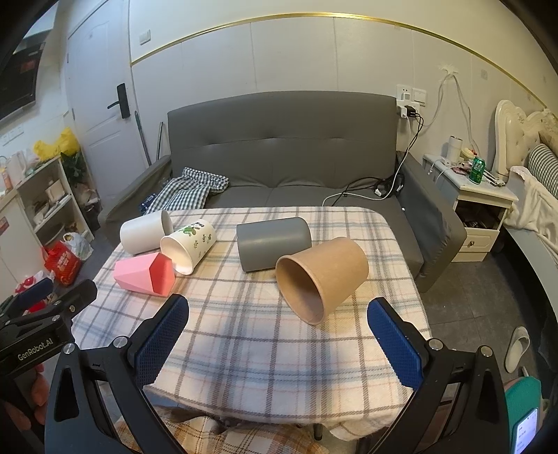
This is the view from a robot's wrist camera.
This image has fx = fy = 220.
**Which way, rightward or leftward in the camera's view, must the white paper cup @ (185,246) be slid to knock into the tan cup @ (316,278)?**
rightward

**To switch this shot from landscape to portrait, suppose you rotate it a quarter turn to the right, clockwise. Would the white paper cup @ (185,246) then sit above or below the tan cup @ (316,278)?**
above

